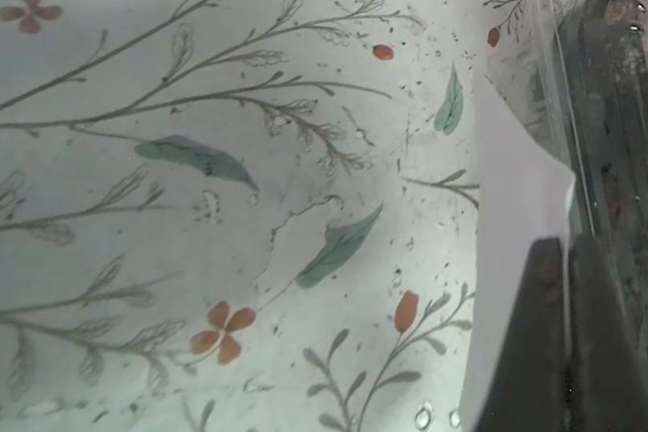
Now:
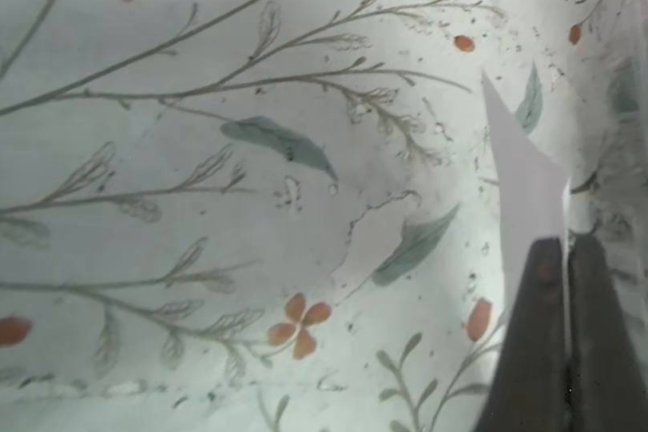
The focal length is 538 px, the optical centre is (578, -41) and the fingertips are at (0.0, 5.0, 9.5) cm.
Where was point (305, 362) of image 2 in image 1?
[230, 366]
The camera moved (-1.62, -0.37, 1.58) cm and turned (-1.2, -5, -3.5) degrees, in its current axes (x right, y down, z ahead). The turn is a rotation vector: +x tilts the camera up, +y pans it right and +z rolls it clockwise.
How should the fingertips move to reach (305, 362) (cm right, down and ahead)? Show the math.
Match in image 1: (230, 366)
Lens distortion: small
Corrected for the turn = (230, 366) rotated by (1.2, 5, 3.5) degrees = (276, 309)
Disparity in y = 309 - 362 = -53 px
Pixels from centre = 309 - (-41) = 350 px
Depth = (focal length * move down - pixels from centre * move ahead) / disparity = (538 * (-0.37) - 350 * 1.58) / (-53) = (-199.06 - 553) / (-53) = -752.06 / (-53) = 14.2 cm
Right of the camera ~ -7.2 cm
Down from the camera ~ 10.0 cm
From the fingertips = (right, down, depth) - fingertips = (-7.2, 10.0, 14.2) - (0.0, 5.0, 9.5) = (-7.2, 5.0, 4.7) cm
Is that point where the fingertips would close? no
